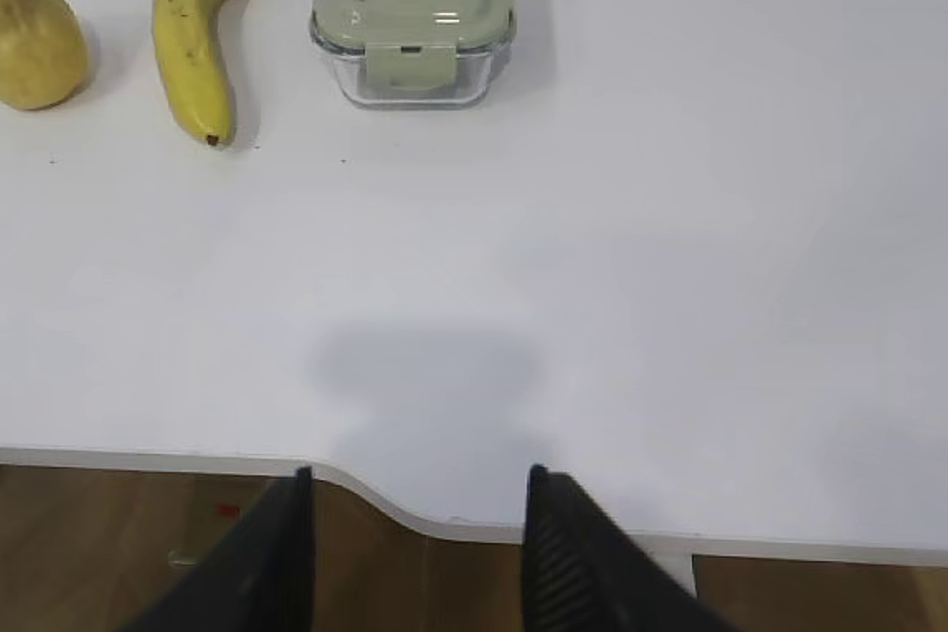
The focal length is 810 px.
From the wrist camera view, how far is the pear from the fingertips? 41.6 centimetres
From the wrist camera view, how far is the banana from the fingertips? 37.8 centimetres
From the wrist camera view, how far is the lunch box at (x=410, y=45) from the fingertips? 33.7 centimetres
